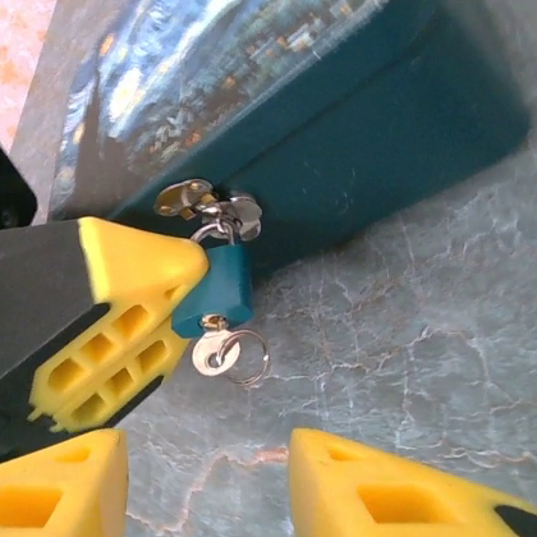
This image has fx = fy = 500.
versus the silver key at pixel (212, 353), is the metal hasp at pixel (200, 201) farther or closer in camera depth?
closer
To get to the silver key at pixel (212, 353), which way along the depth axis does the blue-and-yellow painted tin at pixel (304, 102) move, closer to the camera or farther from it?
farther
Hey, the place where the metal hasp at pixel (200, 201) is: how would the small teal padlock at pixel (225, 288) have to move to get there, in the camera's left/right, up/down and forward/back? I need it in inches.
0.3 left, 1.0 up and 0.4 forward
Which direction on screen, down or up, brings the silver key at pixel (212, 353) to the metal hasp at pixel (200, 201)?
up
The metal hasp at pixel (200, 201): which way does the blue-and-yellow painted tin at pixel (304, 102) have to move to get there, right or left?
left
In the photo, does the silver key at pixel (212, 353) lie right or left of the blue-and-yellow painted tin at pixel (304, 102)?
left
